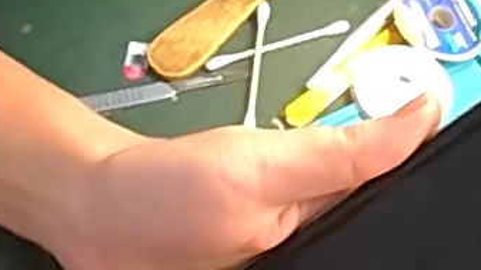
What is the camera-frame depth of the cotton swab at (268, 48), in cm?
38.9
